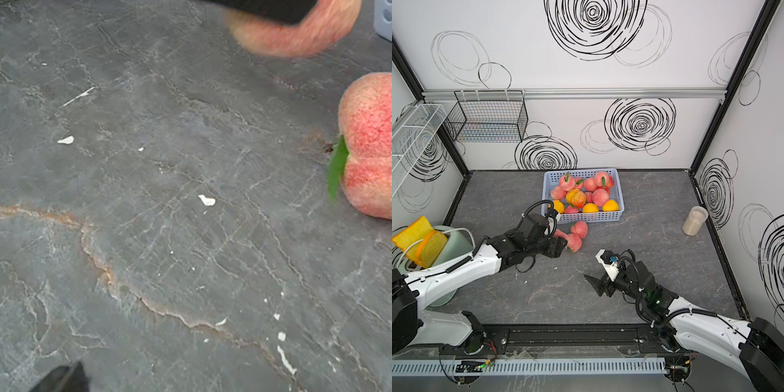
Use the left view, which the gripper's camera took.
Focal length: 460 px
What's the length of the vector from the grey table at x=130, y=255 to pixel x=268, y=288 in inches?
3.1
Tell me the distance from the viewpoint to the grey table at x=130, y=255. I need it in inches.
10.6
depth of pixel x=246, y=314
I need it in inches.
9.2
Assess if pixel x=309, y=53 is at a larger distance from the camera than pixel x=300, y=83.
No.
